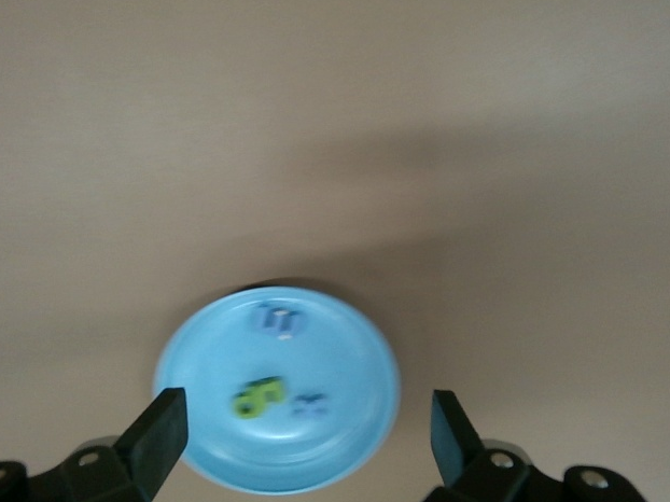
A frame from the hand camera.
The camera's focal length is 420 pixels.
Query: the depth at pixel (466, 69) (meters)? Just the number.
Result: 0.322
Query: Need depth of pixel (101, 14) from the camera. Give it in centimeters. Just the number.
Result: 29.2
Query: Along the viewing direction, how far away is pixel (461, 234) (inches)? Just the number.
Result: 13.9
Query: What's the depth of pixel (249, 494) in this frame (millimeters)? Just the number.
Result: 403
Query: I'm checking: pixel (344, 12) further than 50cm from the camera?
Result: no
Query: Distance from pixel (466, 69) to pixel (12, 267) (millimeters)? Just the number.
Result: 391
